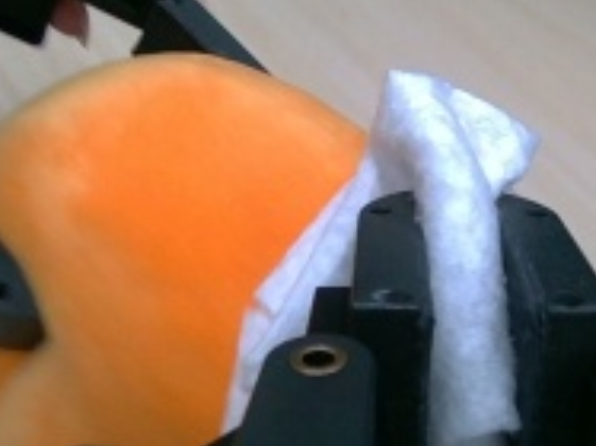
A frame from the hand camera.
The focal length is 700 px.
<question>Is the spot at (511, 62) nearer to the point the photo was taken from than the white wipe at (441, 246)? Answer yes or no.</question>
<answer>no</answer>
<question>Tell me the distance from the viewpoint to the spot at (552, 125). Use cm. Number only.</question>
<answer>38.6</answer>
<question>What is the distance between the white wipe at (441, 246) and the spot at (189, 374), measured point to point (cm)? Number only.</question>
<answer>4.4</answer>
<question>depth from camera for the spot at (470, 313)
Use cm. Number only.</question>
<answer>8.2</answer>
